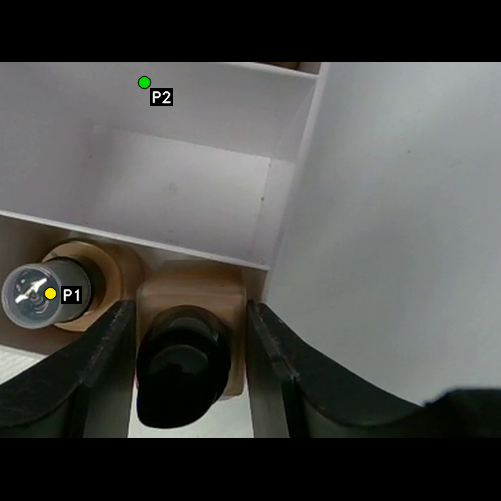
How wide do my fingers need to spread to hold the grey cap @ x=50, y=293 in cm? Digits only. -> 1.8
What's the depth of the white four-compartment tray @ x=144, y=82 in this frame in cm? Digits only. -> 15.4
